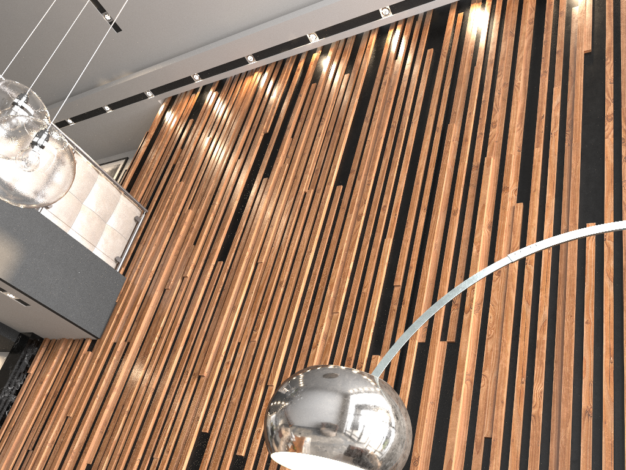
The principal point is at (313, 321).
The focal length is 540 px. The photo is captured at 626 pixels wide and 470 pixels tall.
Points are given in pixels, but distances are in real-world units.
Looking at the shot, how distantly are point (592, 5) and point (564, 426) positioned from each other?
3.07 meters

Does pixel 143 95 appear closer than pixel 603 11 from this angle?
No

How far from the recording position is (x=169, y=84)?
235 inches

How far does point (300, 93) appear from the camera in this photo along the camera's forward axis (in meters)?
4.87

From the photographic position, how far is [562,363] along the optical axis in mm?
2597

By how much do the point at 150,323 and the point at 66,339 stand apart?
3.25ft

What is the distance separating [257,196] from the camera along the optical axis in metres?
4.48

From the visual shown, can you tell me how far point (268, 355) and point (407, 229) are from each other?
1226 millimetres

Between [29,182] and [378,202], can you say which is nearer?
[29,182]

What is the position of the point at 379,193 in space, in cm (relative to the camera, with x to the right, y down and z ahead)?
(47, -91, 378)

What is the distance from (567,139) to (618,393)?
166 centimetres

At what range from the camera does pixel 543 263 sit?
9.50 feet

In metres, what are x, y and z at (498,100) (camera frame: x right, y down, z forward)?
(1.28, -1.52, 3.68)

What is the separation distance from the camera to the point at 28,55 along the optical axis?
6.38 m

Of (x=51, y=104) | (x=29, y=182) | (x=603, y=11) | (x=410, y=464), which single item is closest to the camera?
(x=29, y=182)

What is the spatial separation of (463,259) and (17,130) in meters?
2.46

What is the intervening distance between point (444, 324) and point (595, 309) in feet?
2.49

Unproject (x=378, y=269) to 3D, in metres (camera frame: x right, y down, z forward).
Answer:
(0.42, -0.34, 3.46)

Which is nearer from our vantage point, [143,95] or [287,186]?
[287,186]

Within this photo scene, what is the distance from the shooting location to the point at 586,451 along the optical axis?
7.74 feet

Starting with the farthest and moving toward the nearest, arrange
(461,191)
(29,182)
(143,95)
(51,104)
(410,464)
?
(51,104) > (143,95) > (461,191) > (410,464) > (29,182)

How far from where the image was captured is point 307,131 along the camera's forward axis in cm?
457

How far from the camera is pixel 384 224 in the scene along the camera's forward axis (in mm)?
3626
